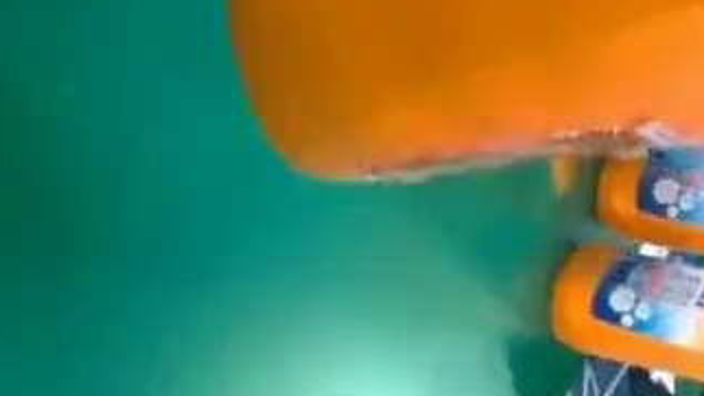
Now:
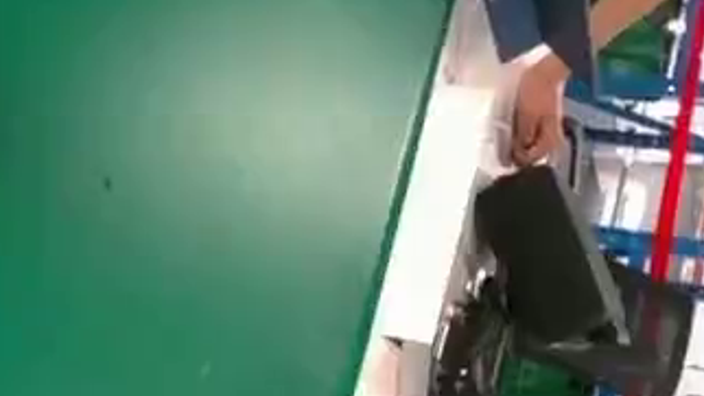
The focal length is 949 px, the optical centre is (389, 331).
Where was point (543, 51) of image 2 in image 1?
out of view
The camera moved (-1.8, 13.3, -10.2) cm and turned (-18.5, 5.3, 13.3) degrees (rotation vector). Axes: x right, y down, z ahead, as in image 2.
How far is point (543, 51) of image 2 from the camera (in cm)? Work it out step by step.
In image 1: out of view, so can't triangulate
Depth ≈ 128.4 cm
